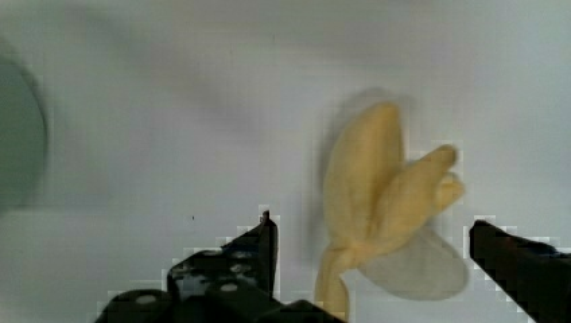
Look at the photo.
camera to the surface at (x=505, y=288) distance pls Approx. 14.5 centimetres.
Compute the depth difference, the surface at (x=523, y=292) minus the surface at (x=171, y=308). Approx. 4.1 centimetres.
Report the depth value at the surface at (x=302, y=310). Approx. 8.4 centimetres.
